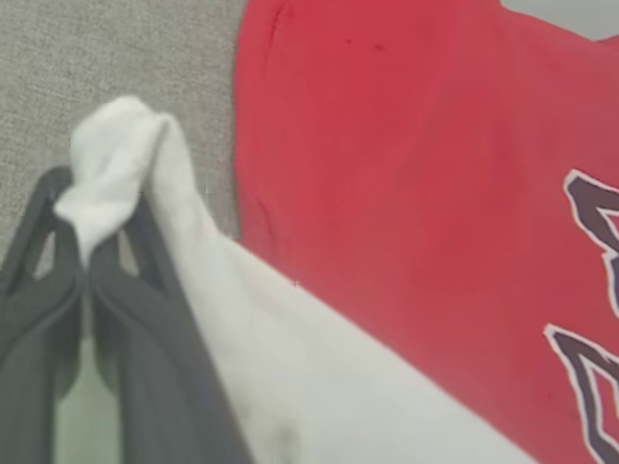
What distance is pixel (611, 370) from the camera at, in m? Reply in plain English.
0.233m or so.

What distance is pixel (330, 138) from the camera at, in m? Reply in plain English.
0.235m or so.

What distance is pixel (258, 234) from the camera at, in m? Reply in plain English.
0.188m or so.

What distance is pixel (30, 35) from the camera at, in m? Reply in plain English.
0.196m or so.

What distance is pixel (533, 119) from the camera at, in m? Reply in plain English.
0.314m or so.

